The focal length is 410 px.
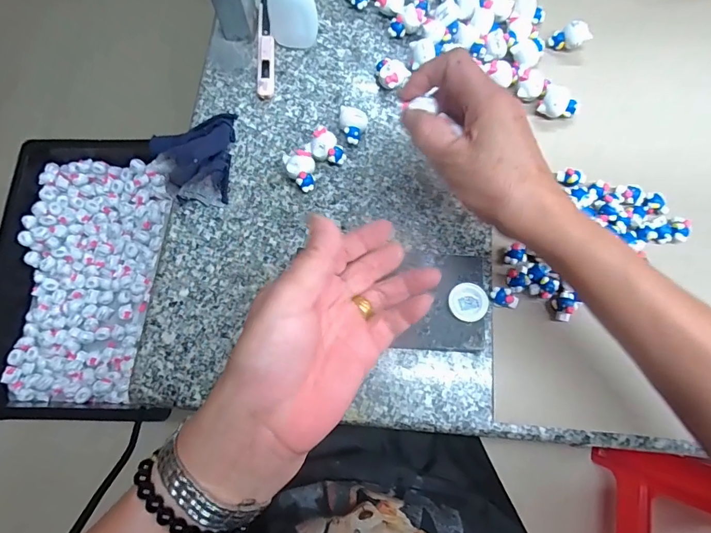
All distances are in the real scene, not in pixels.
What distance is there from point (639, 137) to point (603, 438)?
27.1 centimetres

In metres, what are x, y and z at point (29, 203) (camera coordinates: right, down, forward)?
(-0.544, -0.106, 0.681)

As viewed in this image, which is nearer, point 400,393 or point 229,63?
point 400,393

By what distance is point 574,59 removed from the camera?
0.396 metres

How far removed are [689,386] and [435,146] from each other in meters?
0.193

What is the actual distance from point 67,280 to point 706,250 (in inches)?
33.69

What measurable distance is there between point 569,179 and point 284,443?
0.311m

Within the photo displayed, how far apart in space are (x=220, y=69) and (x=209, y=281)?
0.220 meters

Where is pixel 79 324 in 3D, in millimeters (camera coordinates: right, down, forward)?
(-455, 96, 674)

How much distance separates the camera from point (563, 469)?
92.7 cm

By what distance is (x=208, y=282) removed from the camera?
341 mm

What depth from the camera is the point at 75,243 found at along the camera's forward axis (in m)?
0.697

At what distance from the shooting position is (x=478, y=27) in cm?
39.4

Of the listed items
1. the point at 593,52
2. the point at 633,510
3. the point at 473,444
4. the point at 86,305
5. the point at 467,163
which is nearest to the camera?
the point at 467,163

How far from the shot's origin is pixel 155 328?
1.081 feet

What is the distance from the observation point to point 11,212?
65.9cm

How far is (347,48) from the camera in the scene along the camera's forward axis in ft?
1.340

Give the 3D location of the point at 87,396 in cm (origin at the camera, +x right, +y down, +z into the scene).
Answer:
(-41.4, 20.1, 63.1)

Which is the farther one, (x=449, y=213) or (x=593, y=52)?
(x=593, y=52)

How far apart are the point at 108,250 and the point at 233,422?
2.050 feet

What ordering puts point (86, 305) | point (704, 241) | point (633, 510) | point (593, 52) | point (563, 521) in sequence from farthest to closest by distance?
point (563, 521) > point (633, 510) > point (86, 305) > point (593, 52) > point (704, 241)

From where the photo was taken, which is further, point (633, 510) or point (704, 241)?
point (633, 510)

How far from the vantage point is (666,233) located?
0.337 meters
